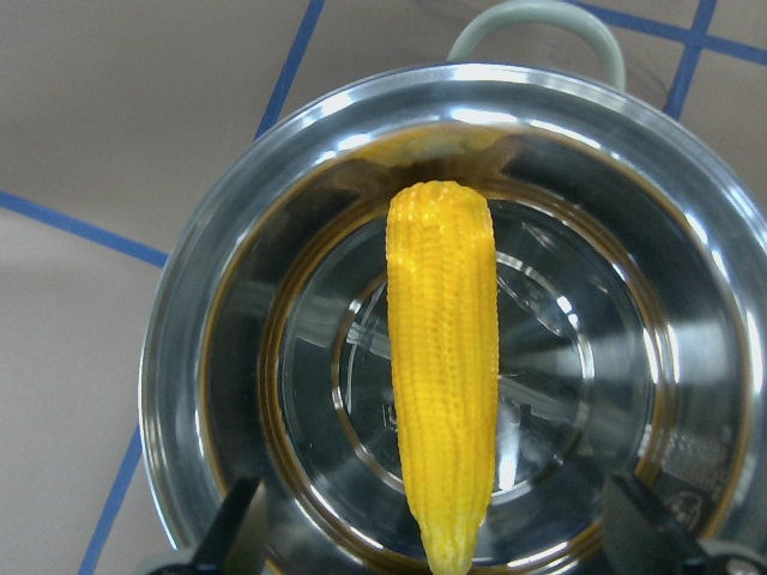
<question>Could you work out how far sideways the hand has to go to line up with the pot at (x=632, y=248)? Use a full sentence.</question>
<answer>I need to move sideways to line up with the pot, and the move is 3.7 in to the right.</answer>
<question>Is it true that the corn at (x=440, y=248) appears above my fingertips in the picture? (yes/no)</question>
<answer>Yes.</answer>
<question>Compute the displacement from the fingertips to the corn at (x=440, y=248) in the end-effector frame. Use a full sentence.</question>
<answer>To touch the corn, the robot must shift its gripper 0.4 in to the right, 2.6 in up and 3.3 in forward.</answer>
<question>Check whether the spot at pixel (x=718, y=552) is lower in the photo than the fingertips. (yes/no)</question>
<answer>Yes.</answer>
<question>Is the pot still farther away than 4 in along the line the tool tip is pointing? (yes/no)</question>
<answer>No</answer>
